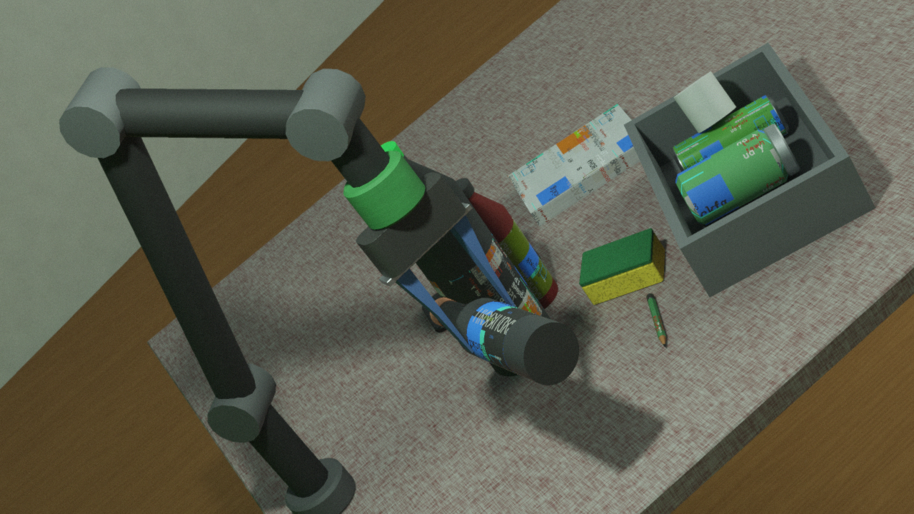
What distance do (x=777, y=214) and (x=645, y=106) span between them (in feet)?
1.504

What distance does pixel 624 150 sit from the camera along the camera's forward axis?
1919 millimetres

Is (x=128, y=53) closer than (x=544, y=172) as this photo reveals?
No

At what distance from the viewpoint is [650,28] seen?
2178 mm

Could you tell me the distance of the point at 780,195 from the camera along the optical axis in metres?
1.585

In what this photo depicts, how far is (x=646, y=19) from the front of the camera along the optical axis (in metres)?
2.203

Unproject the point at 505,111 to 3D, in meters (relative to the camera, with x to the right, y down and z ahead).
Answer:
(0.071, -0.216, 2.226)

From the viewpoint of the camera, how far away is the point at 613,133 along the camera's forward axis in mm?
1966

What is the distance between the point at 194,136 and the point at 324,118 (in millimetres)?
135

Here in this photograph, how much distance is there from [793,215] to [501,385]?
0.383 m

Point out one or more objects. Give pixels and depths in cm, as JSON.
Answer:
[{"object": "cylinder", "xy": [705, 102], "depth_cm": 176.1}, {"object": "bottle", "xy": [514, 338], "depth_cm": 140.6}]

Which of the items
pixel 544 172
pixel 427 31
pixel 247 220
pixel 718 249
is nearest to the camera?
pixel 718 249

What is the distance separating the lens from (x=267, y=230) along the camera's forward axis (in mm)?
4152

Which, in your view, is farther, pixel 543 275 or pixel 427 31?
pixel 427 31

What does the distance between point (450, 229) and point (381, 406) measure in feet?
1.423

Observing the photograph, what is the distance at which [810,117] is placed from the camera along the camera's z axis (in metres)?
1.658

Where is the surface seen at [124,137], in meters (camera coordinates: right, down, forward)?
(-0.312, -0.112, 1.414)

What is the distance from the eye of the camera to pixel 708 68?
2.005 meters
